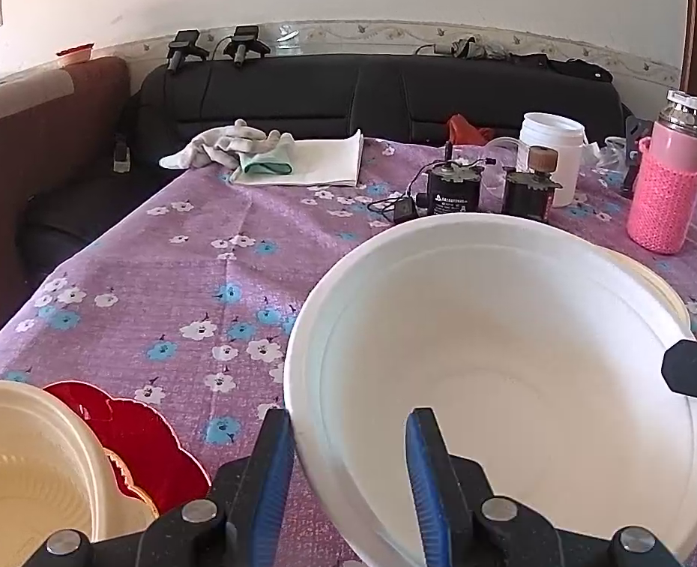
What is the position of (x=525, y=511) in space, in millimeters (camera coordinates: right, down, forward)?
(33, 42, 73)

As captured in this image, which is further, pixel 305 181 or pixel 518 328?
pixel 305 181

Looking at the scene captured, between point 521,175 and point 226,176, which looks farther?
point 226,176

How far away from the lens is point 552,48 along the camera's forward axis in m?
1.51

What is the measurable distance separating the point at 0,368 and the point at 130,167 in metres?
1.40

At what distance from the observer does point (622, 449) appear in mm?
145

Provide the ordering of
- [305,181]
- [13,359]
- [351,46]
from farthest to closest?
[351,46], [305,181], [13,359]

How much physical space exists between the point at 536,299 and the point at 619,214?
1.533ft

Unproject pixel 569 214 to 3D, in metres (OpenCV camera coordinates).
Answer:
(0.278, -0.089, 0.529)

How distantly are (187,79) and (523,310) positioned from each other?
1662mm

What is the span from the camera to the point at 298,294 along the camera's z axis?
362 millimetres

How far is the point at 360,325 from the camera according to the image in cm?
15.4

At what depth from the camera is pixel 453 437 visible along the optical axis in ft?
0.52

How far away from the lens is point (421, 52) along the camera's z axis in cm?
159.1

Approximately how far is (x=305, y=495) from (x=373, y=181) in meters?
0.46

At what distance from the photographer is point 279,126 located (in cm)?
150.4

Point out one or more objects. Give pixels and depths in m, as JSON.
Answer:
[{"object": "desk", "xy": [220, 277], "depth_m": 0.390}, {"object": "red plate", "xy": [138, 442], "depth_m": 0.194}, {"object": "white bowl", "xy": [505, 389], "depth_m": 0.171}]

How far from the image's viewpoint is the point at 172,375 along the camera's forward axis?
29.1 cm
